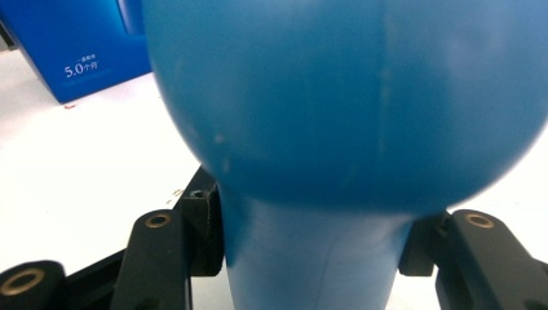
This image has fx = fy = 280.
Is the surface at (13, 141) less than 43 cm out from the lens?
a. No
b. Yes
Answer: b.
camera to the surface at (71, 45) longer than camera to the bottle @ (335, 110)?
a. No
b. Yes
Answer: b.
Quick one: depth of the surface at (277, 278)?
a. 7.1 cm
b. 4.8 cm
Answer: a.
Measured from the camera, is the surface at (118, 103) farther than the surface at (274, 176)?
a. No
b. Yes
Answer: b.
